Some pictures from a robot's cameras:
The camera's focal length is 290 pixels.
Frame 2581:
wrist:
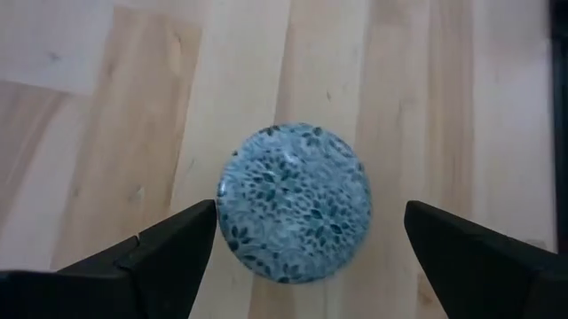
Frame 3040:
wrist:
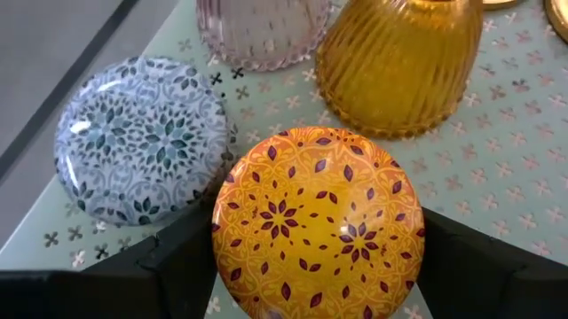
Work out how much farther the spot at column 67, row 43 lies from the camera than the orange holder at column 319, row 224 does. around 131.4 cm
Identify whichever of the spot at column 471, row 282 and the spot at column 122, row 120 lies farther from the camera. the spot at column 122, row 120
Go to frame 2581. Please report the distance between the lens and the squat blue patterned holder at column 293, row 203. around 10.1 cm
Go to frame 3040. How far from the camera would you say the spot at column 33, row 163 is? around 126.0 cm
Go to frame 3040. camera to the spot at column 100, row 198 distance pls around 9.3 cm
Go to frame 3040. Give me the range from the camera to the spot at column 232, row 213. around 8.2 cm
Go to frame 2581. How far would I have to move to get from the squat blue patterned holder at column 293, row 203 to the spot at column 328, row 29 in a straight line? around 11.2 cm
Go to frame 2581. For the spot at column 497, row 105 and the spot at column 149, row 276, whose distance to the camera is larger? the spot at column 497, row 105
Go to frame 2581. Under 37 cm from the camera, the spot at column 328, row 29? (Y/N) Y
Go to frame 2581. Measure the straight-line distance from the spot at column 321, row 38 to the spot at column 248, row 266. around 12.7 cm
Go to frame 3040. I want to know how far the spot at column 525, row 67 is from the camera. around 13.2 cm
